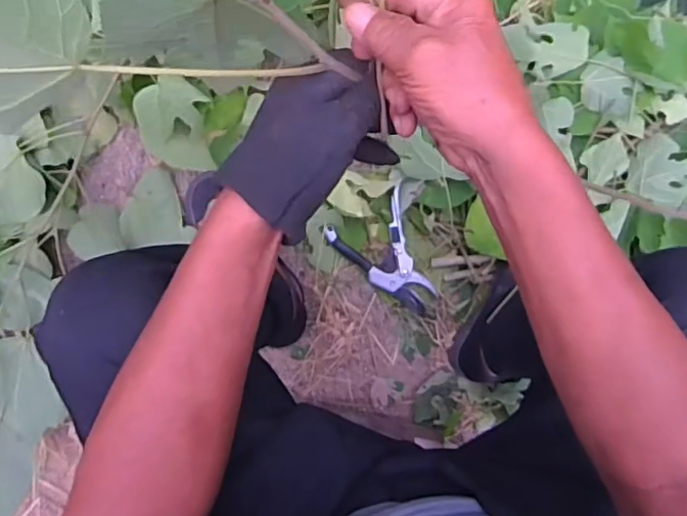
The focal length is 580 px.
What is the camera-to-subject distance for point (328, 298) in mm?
848

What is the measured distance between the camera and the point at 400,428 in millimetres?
878

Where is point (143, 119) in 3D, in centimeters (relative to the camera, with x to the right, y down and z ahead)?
(-24.9, -17.4, 75.1)

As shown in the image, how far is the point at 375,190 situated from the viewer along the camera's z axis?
0.842m

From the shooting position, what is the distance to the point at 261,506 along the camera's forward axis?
43.0 cm

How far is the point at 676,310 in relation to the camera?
0.448 m

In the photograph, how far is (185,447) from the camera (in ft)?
1.136

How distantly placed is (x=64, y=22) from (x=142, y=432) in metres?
0.212

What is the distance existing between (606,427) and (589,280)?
3.37 inches

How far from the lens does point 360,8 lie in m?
0.322

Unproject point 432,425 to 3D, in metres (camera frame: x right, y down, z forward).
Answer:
(0.136, 0.254, 0.874)

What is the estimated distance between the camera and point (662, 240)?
0.743 metres

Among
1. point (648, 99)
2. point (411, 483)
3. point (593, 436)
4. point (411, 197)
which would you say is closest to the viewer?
point (593, 436)

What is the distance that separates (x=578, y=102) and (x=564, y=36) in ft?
0.288

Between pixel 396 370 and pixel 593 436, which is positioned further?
pixel 396 370

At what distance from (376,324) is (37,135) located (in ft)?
1.677

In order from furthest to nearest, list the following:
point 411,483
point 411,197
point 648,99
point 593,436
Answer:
point 411,197, point 648,99, point 411,483, point 593,436

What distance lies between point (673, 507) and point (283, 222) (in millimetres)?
262

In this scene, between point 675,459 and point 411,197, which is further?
point 411,197

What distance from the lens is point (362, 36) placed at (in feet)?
1.056

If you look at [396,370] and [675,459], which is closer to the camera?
[675,459]

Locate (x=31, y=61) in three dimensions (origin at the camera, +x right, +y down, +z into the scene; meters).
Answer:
(-0.138, -0.087, 0.270)

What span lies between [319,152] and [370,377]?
59.7cm
